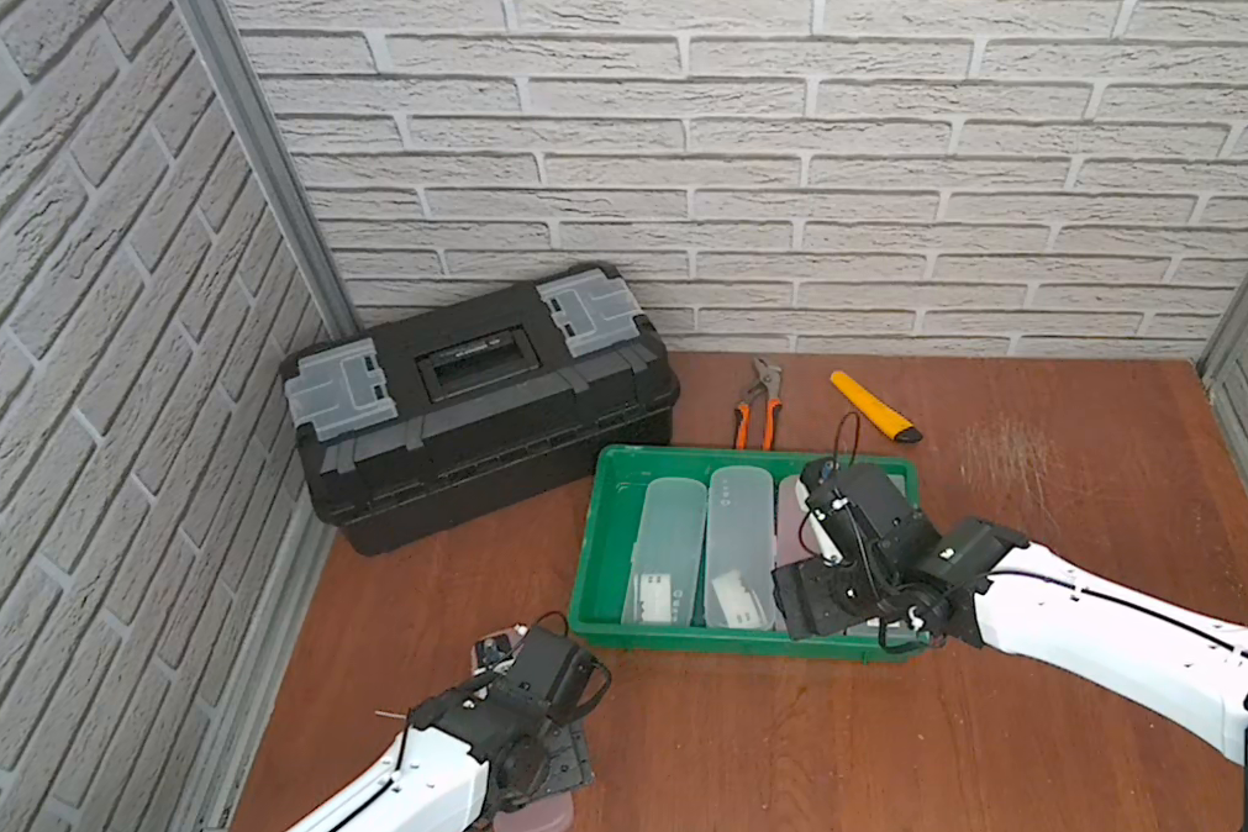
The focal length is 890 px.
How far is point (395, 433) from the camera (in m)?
0.928
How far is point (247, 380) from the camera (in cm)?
99.6
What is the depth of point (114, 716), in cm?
78.9
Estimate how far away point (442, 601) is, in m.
0.997
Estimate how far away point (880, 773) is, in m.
0.880
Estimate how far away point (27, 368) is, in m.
0.682
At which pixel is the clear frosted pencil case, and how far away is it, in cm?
(661, 589), 98.0 cm
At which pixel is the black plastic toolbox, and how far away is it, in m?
(396, 425), 0.928 m
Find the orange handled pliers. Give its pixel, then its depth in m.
(770, 375), 1.205 m
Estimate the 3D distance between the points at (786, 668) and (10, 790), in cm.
65.9
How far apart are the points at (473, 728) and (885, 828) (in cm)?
43.2
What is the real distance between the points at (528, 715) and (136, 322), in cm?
51.5
